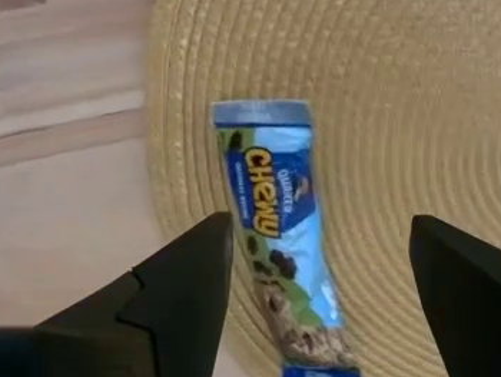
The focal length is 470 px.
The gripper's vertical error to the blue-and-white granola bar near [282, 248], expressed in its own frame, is 4 cm down.
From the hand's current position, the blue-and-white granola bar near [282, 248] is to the left.
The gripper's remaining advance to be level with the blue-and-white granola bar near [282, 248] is 7 cm.
